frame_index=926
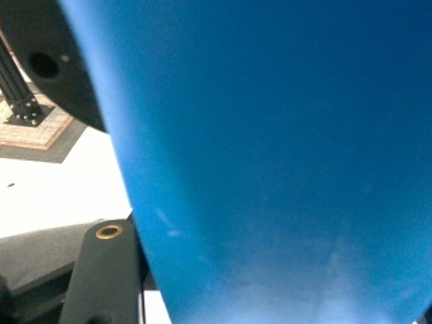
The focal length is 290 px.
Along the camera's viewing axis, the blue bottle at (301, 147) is 4 centimeters out.
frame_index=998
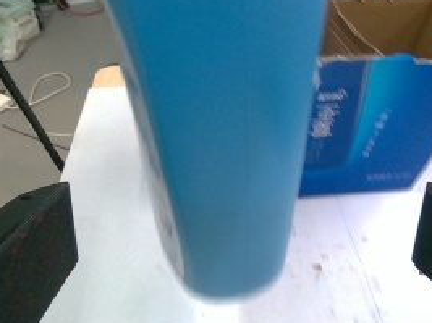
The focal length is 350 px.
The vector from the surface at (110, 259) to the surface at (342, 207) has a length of 24 centimeters.
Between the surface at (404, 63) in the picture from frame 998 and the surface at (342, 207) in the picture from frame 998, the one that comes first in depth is the surface at (404, 63) in the picture from frame 998.
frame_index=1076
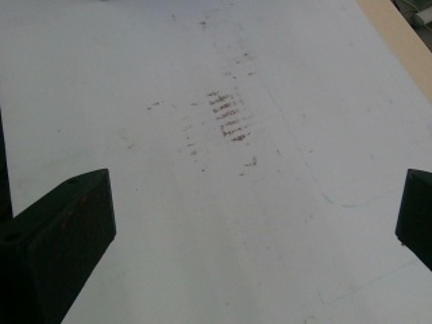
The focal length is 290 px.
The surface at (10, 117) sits 33 centimeters from the camera.
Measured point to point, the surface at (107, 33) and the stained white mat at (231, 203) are 27 centimeters apart.
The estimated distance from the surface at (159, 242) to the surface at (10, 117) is 22 centimeters.
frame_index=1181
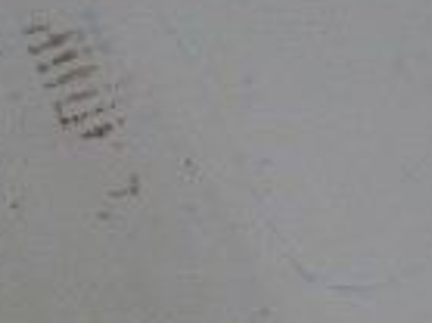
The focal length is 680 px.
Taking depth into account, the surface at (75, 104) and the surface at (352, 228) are 15 centimeters apart.
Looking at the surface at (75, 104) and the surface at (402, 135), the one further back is the surface at (402, 135).
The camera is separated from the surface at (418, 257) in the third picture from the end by 9 centimeters.
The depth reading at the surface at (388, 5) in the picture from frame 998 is 33 centimeters.
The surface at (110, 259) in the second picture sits 32 centimeters from the camera.
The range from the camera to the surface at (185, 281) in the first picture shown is 7 centimeters.
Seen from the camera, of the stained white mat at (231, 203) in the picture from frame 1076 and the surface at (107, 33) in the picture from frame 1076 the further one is the surface at (107, 33) in the picture from frame 1076.
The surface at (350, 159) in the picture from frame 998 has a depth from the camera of 33 centimeters.
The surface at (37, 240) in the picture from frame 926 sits 40 centimeters from the camera.
